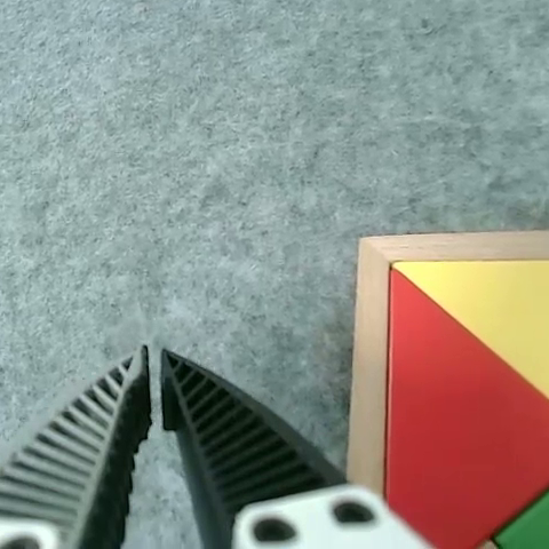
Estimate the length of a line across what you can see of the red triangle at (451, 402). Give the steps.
Actual size ≈ 4.0 cm
Opposite edges: (386, 478), (494, 353)
Apparent size = √((494 - 386)² + (478 - 353)²) = 165 px
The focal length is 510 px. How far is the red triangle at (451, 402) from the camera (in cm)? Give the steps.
Distance = focal length × actual size / apparent size = 510 × 4.0 / 165 = 12.4 cm
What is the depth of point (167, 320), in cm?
17.3
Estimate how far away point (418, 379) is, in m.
0.129
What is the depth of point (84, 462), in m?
0.086
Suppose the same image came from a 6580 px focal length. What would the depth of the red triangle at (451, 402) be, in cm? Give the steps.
Distance = focal length × actual size / apparent size = 6580 × 4.0 / 165 = 159.5 cm
